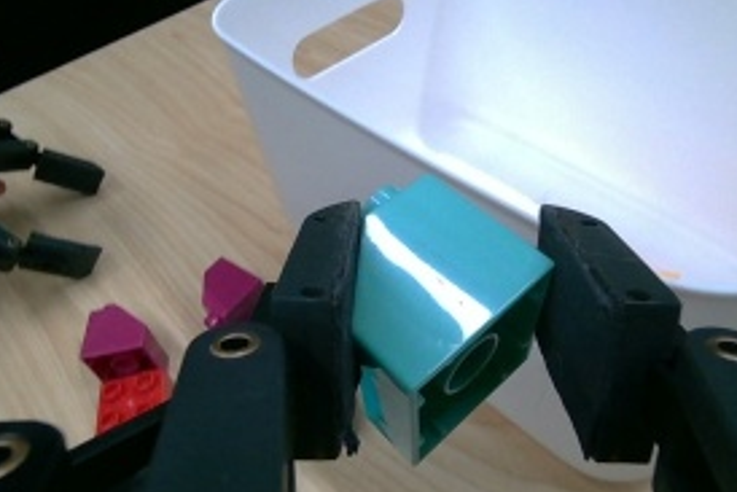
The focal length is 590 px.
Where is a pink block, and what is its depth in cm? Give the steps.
Location: (119, 350)
Endpoints: (112, 304), (128, 375)
Size in the image = sqrt((128 - 112)**2 + (375 - 304)**2) = 73 px
Real size ~ 3.7 cm
Depth = focal length * real size / size in the image = 590 * 3.7 / 73 = 29.9 cm
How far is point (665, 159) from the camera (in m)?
0.322
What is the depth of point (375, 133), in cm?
19.0
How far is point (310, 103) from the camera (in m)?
0.213
